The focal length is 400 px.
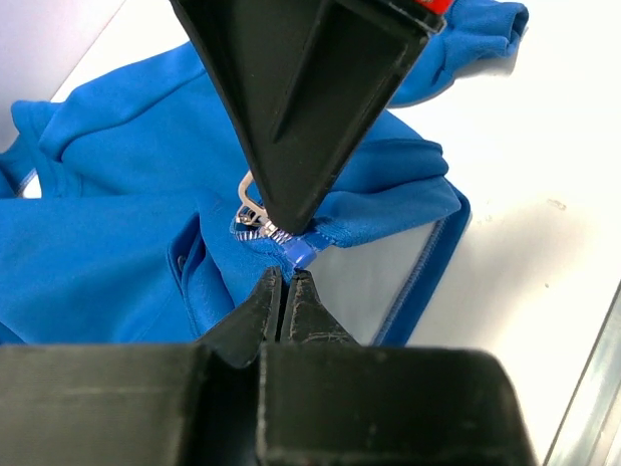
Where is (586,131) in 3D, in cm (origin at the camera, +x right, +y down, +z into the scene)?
(23.0, -8.5, 32.9)

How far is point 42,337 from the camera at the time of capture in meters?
0.331

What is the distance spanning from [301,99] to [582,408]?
288mm

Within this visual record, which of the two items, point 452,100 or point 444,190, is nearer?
point 444,190

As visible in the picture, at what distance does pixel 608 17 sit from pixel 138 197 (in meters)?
0.464

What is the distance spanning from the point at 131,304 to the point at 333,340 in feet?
1.046

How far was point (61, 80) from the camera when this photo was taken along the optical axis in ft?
1.851

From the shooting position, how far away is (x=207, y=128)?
0.398 metres

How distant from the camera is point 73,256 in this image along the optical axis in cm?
34.8

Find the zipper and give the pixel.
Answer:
(254,228)

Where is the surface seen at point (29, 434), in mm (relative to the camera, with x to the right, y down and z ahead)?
(-22, 16, 30)

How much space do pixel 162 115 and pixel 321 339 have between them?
1.296 feet

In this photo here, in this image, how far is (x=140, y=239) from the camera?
353mm

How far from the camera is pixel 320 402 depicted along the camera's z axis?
1.25 inches

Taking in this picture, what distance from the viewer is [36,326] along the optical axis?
0.331 meters

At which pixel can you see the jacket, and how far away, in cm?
(112, 251), 35.0 cm

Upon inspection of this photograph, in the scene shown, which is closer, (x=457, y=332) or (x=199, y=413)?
(x=199, y=413)

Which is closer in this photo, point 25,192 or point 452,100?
point 452,100

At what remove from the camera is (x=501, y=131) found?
350 millimetres
